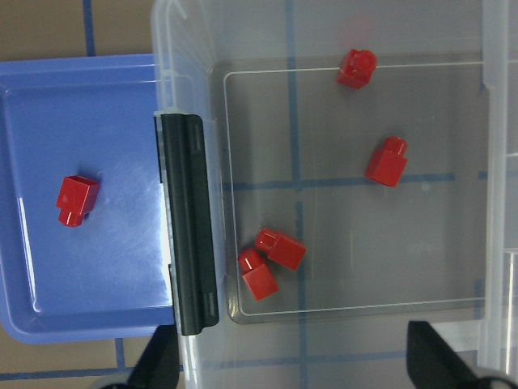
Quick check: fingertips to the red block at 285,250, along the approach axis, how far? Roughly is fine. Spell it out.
two hundred seventy-two millimetres
